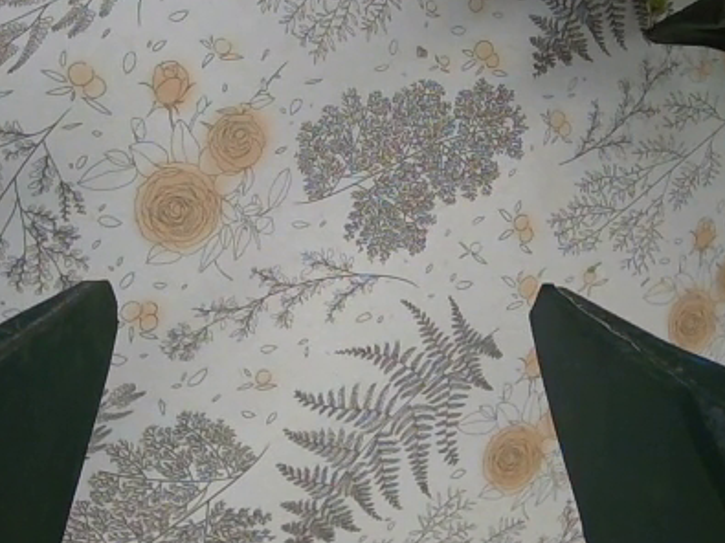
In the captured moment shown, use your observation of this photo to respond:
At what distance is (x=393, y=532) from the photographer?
398 millimetres

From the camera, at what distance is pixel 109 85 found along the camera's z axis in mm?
304

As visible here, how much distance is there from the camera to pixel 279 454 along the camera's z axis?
364 millimetres

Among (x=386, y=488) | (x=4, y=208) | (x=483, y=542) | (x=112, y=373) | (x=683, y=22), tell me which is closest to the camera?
(x=4, y=208)

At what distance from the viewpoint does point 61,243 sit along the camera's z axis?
30.7 cm

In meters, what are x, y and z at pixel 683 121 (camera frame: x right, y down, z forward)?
(0.194, -0.090, 0.435)

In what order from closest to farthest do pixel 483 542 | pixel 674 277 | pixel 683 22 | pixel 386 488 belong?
pixel 683 22
pixel 386 488
pixel 483 542
pixel 674 277

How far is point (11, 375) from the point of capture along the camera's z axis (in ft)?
0.336

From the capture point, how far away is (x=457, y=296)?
391 millimetres

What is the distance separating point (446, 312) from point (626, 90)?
168 mm

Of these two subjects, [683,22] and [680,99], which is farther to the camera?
[680,99]

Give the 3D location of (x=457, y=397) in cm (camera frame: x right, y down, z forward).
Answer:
(5.2, 6.8, 40.1)

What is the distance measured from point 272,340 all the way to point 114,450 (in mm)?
88

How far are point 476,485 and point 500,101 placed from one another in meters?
0.212

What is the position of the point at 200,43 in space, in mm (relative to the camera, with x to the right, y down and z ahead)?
(-73, -104, 317)

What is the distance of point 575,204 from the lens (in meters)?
0.412

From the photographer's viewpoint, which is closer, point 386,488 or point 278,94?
point 278,94

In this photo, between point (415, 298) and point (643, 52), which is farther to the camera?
point (643, 52)

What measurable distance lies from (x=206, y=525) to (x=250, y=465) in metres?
0.035

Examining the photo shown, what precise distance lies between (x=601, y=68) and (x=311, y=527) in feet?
0.967

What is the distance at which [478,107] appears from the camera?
37.8 centimetres

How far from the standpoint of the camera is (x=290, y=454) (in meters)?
0.367
